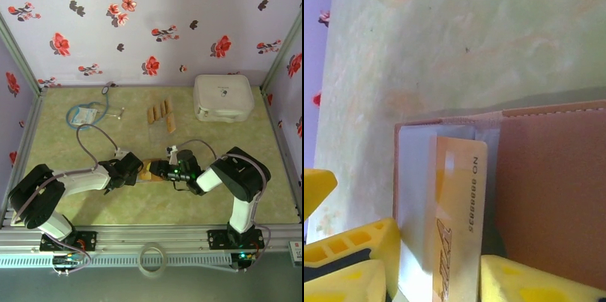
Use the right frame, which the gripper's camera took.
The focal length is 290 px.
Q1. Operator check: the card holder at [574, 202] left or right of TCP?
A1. right

